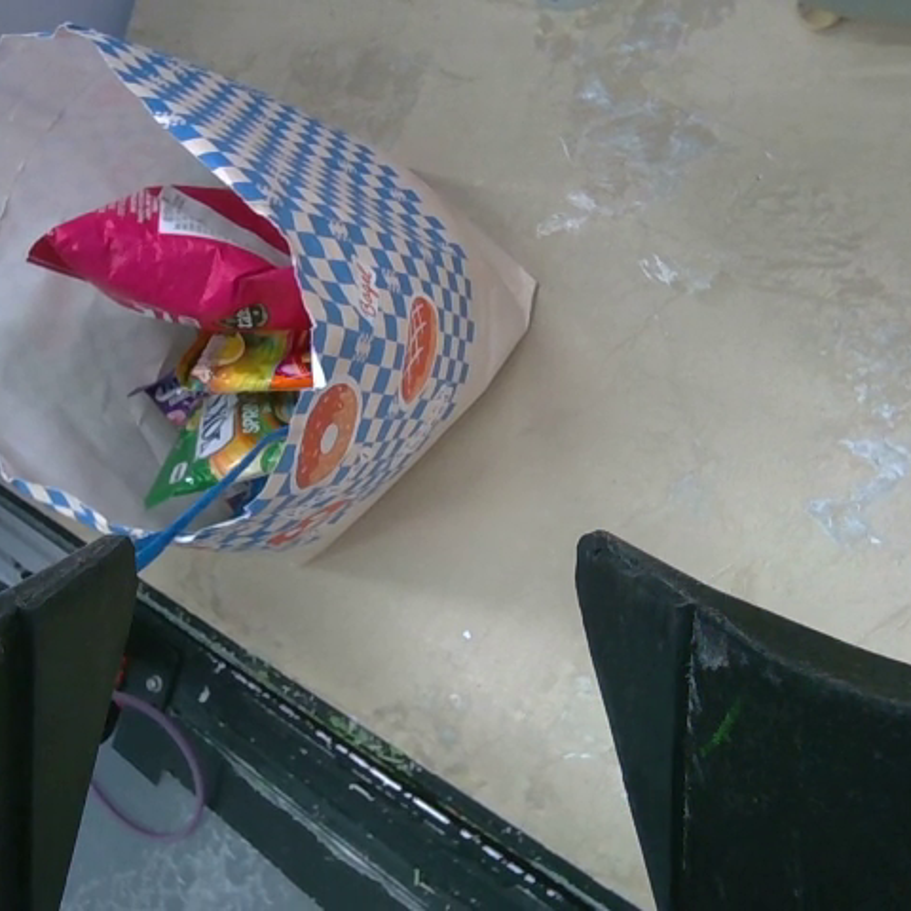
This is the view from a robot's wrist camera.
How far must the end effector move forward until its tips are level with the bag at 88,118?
34.4 cm
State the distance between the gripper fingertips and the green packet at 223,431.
31.9 cm
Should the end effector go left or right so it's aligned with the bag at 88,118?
Left
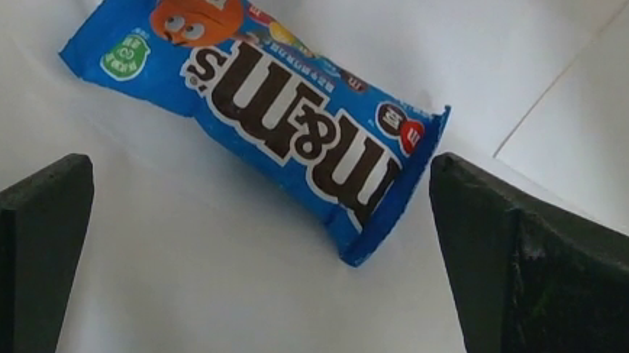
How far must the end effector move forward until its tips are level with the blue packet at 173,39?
6.8 cm
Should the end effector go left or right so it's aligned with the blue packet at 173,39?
Left
